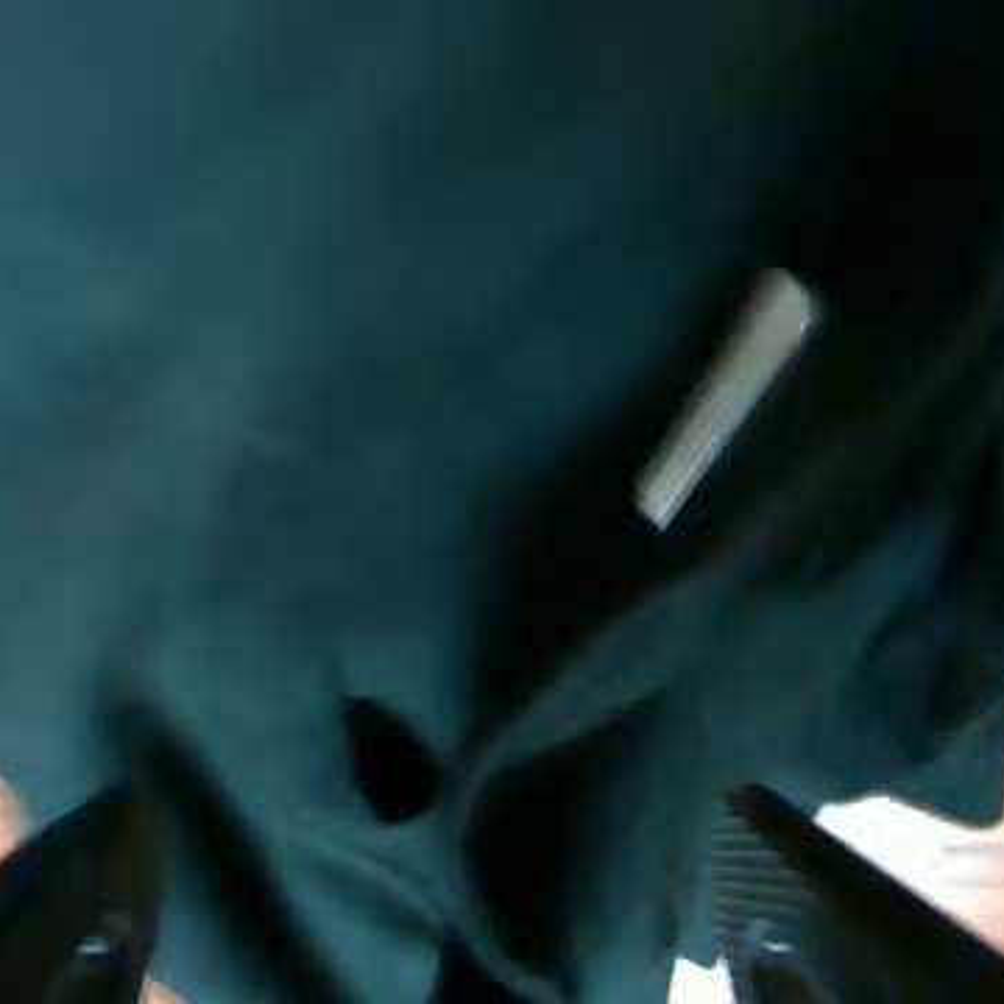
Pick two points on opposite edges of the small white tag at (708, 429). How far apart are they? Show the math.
Physical size ≈ 4.4 cm
Opposite edges: (652, 522), (799, 282)
Apparent size = √((799 - 652)² + (522 - 282)²) = 281 px
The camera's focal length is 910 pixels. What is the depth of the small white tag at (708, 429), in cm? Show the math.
Distance from the camera = focal length × physical size / apparent size = 910 × 4.4 / 281 = 14.2 cm
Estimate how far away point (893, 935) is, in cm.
6.1
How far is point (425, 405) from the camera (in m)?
0.164
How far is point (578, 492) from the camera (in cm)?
16.0
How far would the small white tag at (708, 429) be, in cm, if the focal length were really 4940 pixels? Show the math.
Distance from the camera = focal length × physical size / apparent size = 4940 × 4.4 / 281 = 77.4 cm
